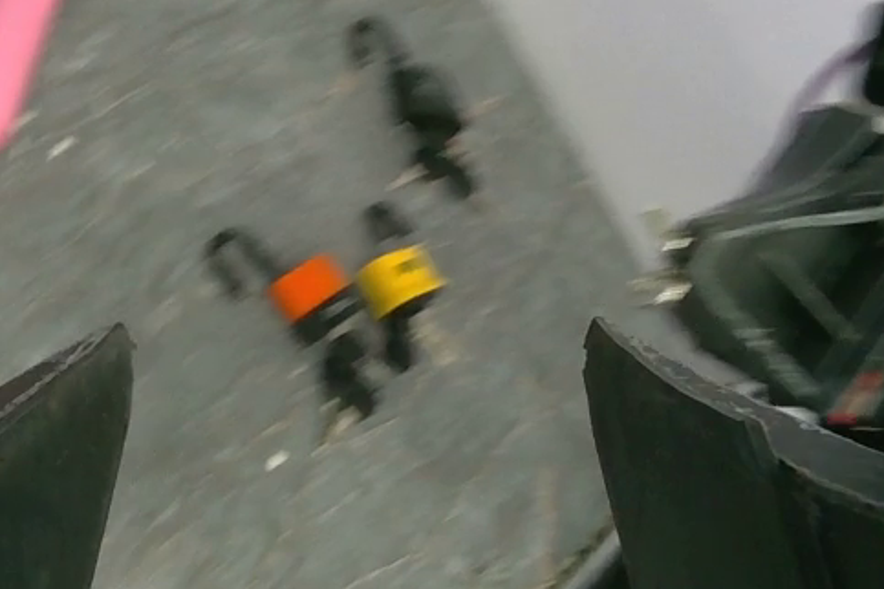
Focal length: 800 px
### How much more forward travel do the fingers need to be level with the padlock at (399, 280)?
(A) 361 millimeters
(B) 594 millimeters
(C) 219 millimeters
C

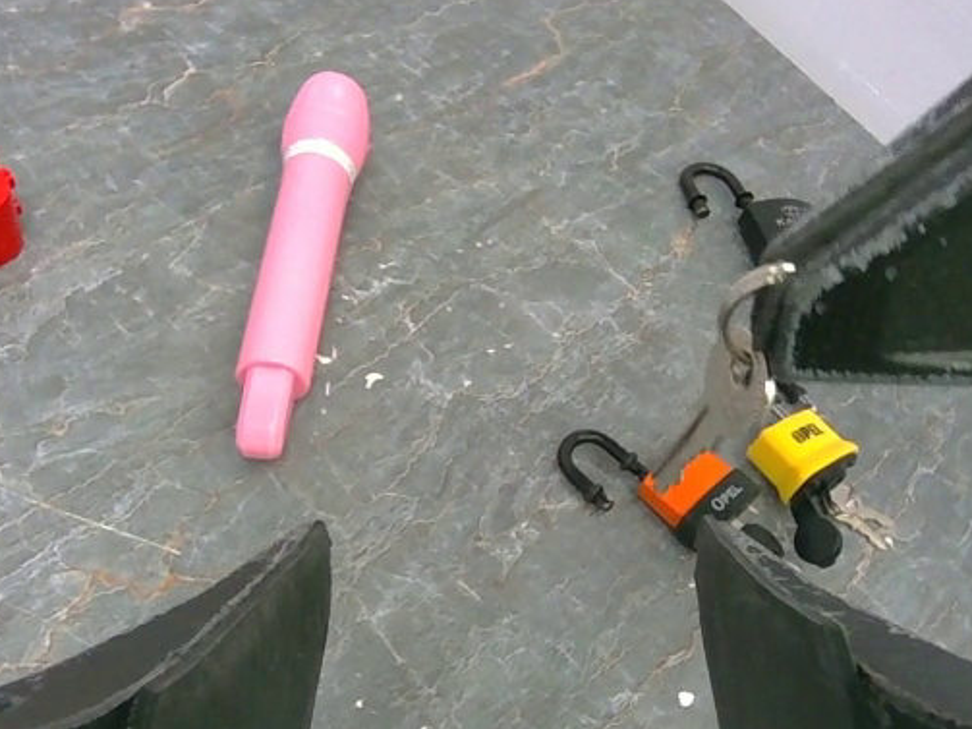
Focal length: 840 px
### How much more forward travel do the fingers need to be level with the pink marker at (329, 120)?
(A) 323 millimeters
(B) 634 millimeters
A

